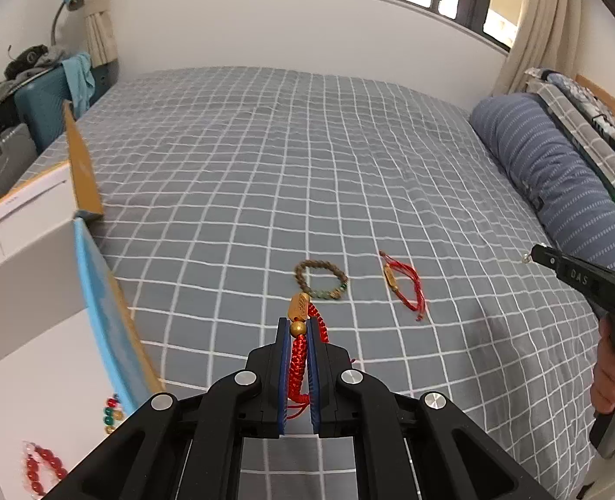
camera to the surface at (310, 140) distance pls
Maybe 59 centimetres.
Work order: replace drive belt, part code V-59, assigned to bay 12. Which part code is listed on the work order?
V-59
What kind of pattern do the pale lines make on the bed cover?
The pale lines cross to make a grid of squares.
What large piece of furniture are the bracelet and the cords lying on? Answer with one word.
Bed
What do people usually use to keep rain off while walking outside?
An umbrella
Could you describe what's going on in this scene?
A dark gripper is holding a red beaded item with a gold-coloured piece above a bed with a grey cover. A beaded bracelet and a red cord lie on the bed, and an open box with more beaded items inside is at the left. Another dark gripper reaches in from the right, with part of a hand visible near it.
